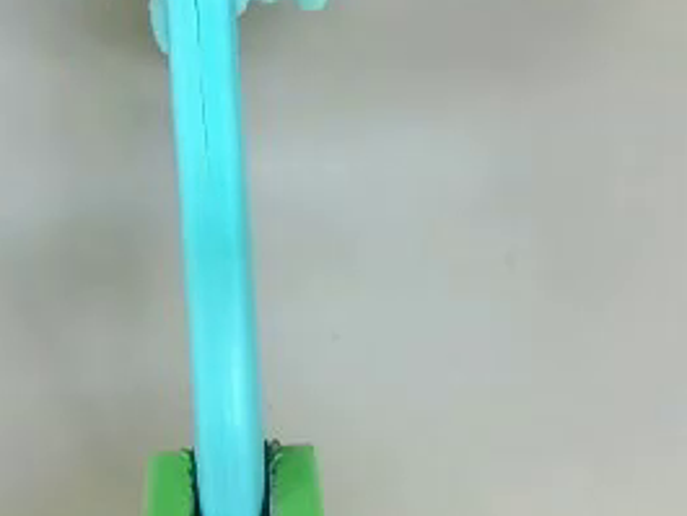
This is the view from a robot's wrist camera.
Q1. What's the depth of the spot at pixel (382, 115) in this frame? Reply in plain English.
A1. The camera is 10.0 inches from the spot at pixel (382, 115).

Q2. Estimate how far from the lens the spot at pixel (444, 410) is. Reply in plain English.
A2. 10.1 inches from the camera.

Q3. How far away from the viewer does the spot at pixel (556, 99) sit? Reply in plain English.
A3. I'd estimate 10.5 inches.

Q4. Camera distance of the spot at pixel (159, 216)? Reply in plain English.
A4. 9.4 inches.

